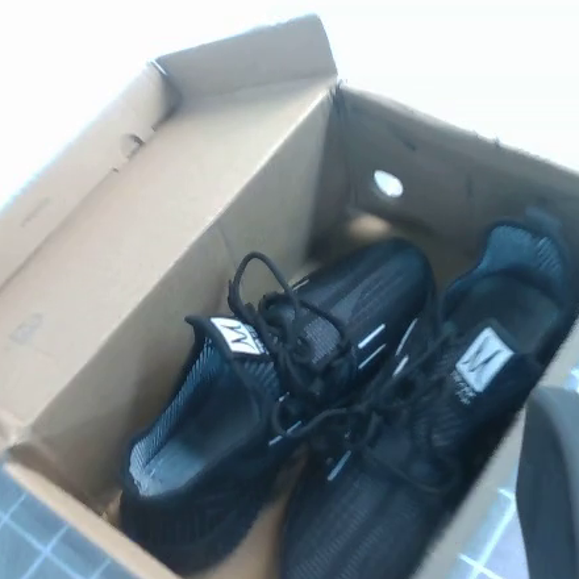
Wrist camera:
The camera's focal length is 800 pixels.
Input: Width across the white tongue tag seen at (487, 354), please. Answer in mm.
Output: Looks like 29 millimetres.
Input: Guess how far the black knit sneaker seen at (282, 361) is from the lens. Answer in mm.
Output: Looks like 463 millimetres.
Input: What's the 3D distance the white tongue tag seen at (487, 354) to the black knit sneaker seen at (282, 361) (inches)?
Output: Best guess: 4.6 inches.
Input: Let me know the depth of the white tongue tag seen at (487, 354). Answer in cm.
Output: 42.2 centimetres or so.
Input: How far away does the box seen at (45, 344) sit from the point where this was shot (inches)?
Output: Its depth is about 19.3 inches.
